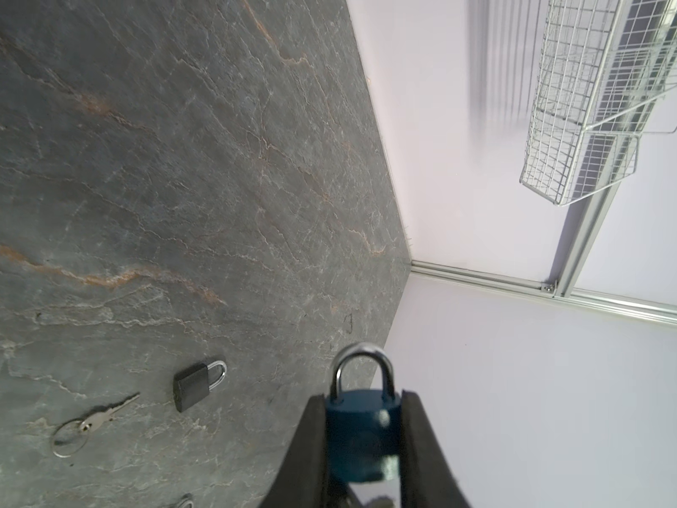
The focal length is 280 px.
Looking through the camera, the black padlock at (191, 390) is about 11.3 inches away.
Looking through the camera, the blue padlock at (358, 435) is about 3.0 inches away.
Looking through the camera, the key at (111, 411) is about 9.2 inches away.
